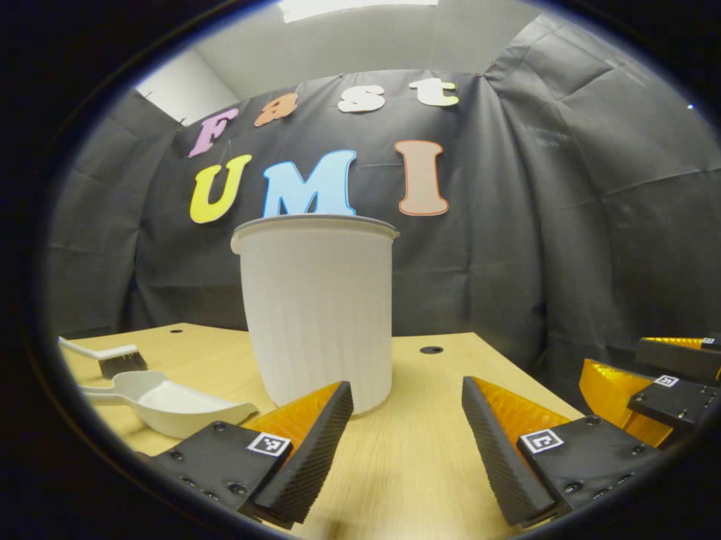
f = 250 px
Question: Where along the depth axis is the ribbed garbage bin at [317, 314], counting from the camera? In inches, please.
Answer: It's about 10.5 inches away.

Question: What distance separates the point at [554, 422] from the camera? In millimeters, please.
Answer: Its depth is about 56 millimeters.

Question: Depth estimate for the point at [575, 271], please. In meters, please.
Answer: Roughly 0.491 meters from the viewpoint.

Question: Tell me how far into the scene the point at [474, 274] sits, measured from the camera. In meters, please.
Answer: 0.782 meters, roughly.

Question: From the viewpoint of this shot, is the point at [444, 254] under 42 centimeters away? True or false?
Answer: false

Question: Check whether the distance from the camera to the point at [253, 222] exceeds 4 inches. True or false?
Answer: true

